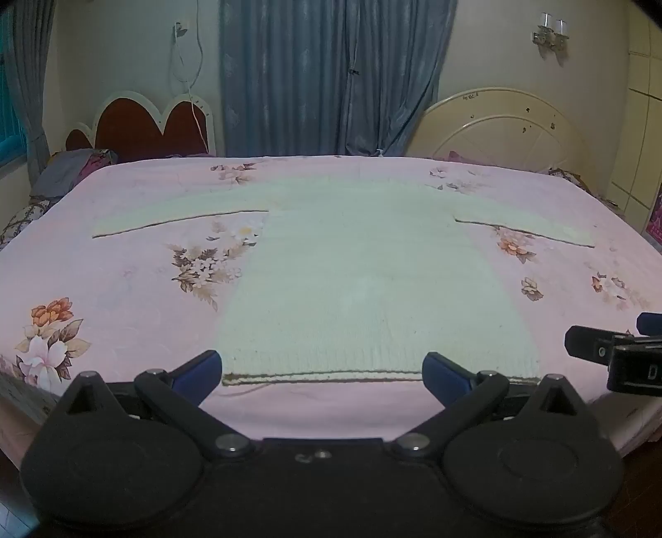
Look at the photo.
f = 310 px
please estimate depth for the point at column 172, row 41
=> 1.43 m
How far is the bed @ column 124, row 265 from where the picture was taken?
=> 0.44 m
What's the camera depth reading for the pale sweater @ column 356, row 269?
=> 0.44 m
Between the point at column 167, row 198 and the point at column 329, row 53, which is nearer the lens?
=> the point at column 167, row 198
